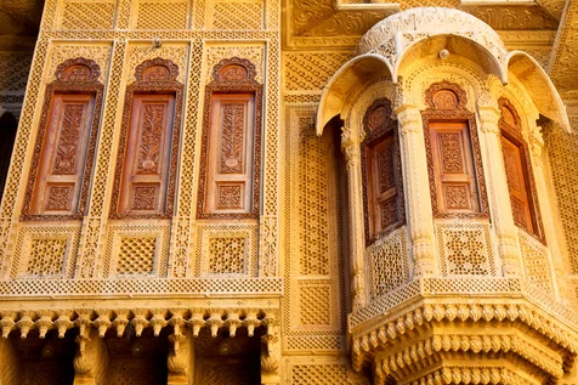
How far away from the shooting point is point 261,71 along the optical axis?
300 inches

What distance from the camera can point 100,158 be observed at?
7.05m

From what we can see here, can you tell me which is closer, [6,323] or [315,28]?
[6,323]

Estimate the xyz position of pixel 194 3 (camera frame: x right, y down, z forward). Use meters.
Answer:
(-0.87, -1.76, 8.11)

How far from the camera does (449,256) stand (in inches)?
262

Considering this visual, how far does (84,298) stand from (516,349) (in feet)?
10.3

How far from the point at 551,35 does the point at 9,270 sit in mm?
5713

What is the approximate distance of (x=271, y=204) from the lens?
22.3 ft

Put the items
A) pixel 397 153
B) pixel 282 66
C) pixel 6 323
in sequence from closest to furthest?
pixel 6 323 → pixel 397 153 → pixel 282 66

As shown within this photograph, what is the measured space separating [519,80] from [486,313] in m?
2.58

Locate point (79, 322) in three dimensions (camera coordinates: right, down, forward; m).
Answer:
(-1.47, 0.91, 6.20)

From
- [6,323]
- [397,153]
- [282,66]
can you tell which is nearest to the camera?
[6,323]

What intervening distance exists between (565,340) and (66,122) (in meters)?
4.39

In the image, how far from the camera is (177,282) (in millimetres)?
6341

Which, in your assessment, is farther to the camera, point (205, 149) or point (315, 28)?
point (315, 28)

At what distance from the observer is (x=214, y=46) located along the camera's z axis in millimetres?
7819

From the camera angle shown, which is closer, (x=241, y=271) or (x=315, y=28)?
(x=241, y=271)

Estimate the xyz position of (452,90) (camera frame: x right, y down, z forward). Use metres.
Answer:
(1.42, -0.89, 7.59)

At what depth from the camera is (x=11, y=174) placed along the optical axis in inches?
273

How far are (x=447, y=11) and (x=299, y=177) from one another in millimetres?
2000

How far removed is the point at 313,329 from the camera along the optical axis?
7127 mm

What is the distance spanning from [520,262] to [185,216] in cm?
257

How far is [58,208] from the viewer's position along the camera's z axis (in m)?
6.86
